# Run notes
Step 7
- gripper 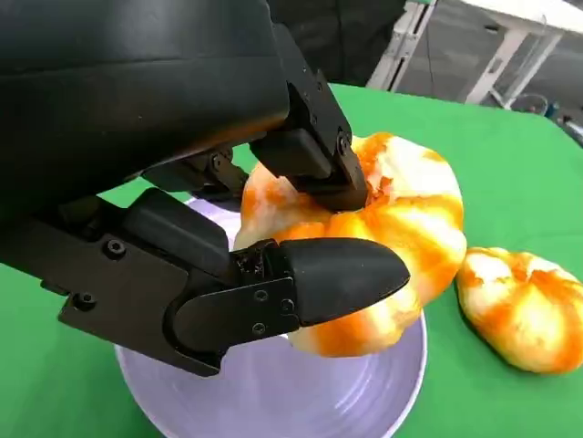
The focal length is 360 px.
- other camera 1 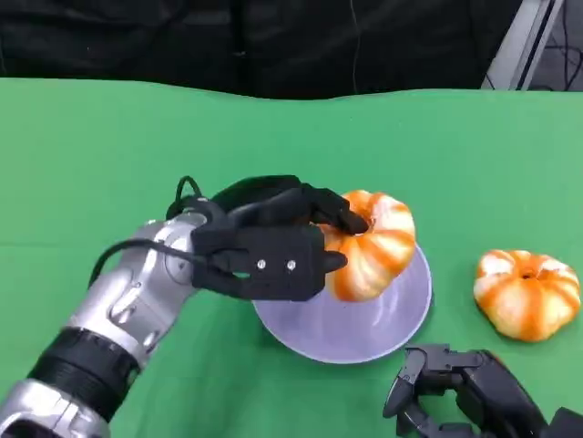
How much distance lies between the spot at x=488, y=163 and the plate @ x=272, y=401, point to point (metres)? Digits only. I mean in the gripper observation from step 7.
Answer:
0.401
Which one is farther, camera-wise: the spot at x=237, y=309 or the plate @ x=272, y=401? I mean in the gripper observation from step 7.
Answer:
plate @ x=272, y=401
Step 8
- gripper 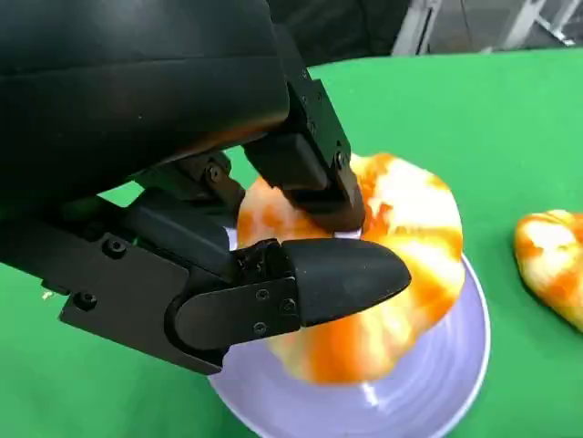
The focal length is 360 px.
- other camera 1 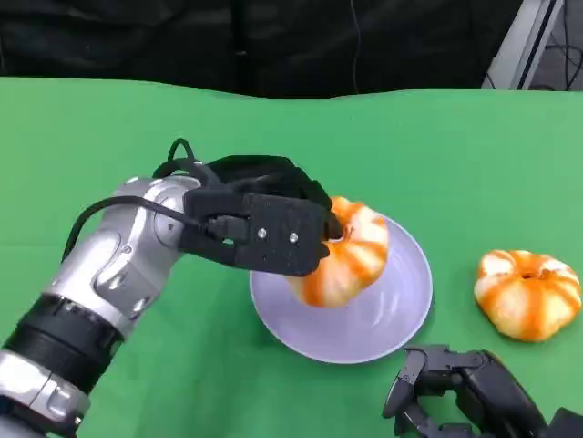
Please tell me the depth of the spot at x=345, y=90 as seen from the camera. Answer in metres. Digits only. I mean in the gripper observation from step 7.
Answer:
0.500
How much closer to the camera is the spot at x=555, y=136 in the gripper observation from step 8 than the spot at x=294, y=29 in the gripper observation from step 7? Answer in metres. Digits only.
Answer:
0.453
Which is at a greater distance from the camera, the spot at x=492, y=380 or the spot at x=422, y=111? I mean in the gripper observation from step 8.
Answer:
spot at x=422, y=111
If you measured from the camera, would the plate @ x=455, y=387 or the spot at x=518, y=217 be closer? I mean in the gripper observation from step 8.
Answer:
plate @ x=455, y=387
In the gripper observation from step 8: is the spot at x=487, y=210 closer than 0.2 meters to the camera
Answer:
No.
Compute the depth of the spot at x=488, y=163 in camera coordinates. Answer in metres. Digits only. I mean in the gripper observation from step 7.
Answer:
0.454
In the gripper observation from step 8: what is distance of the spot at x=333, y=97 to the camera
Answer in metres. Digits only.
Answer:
0.431
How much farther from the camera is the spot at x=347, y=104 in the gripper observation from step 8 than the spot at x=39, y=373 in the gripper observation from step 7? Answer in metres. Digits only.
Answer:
0.229
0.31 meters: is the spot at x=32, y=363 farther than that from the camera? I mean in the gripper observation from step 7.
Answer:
No.
